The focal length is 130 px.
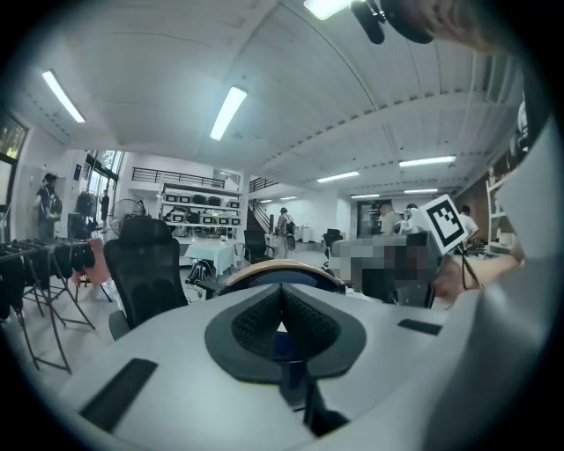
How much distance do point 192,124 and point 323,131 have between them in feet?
7.887

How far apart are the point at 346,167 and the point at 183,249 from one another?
4.890 meters

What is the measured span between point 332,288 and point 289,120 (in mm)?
2464

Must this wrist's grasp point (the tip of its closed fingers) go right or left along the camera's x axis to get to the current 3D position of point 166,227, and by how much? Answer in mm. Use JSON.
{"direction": "left", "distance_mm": 764}

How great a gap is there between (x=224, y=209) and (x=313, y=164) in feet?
8.784

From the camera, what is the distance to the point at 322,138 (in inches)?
86.61

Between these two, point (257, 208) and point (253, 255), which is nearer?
point (253, 255)

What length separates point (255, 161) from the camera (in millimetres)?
3575

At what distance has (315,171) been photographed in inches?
156.87

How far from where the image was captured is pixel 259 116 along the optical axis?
1.838m

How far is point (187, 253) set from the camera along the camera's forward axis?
6.751 feet

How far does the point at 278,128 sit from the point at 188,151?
2.299 m

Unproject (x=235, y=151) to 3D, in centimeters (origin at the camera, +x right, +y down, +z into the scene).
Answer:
(-109.6, -171.1, 296.6)

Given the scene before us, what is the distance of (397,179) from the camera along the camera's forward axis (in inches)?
137.27

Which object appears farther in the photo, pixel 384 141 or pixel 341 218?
pixel 341 218

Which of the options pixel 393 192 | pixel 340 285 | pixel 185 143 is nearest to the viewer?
pixel 340 285

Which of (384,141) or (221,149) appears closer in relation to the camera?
(384,141)

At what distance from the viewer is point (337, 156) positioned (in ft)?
9.600

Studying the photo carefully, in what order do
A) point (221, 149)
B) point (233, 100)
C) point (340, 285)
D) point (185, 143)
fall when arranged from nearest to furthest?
point (340, 285) → point (233, 100) → point (185, 143) → point (221, 149)

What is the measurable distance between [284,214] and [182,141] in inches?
119.81

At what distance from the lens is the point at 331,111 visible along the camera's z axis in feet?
5.265

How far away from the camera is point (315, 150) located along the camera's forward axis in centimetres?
277.3

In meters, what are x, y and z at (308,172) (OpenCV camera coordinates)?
(0.919, -1.560, 4.092)

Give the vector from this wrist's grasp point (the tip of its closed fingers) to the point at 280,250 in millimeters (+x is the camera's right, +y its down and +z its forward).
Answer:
(1, 789, 3530)

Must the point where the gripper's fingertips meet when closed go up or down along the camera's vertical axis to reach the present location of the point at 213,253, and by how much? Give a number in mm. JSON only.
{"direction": "down", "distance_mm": 486}

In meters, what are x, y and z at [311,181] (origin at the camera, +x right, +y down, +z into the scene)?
(1.180, -1.499, 4.850)

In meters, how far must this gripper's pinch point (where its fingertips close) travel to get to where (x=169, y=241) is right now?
1.006
